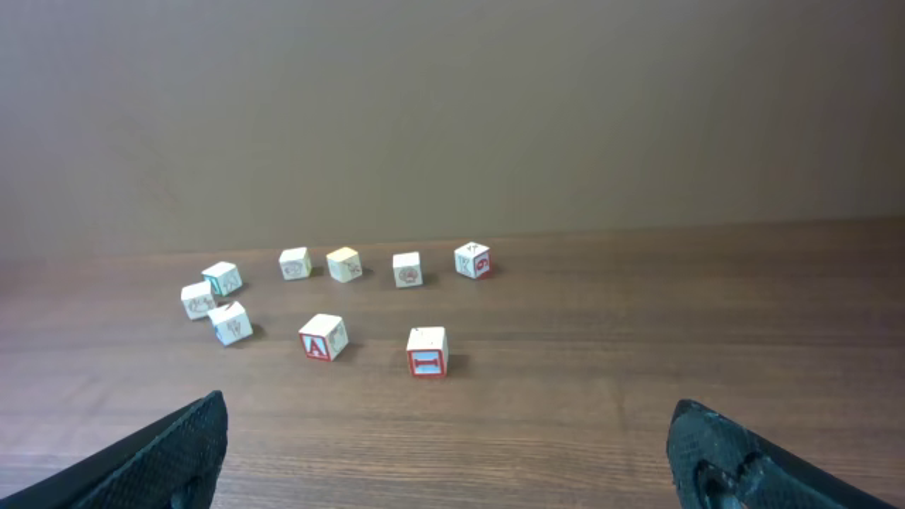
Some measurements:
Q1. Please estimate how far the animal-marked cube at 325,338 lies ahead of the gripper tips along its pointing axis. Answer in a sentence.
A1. Along where the gripper points, the separation between its tips and the animal-marked cube at 325,338 is 266 mm.

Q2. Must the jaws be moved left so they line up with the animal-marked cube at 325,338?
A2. yep

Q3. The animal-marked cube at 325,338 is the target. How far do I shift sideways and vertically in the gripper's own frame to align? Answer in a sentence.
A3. To center the animal-marked cube at 325,338 on the tool axis, the gripper moves 110 mm left and 166 mm down.

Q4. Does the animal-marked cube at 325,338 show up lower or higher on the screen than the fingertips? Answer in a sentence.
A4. The animal-marked cube at 325,338 is higher in the image.

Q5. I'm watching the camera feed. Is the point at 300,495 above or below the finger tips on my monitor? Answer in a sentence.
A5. In the picture, the point at 300,495 is below the finger tips.

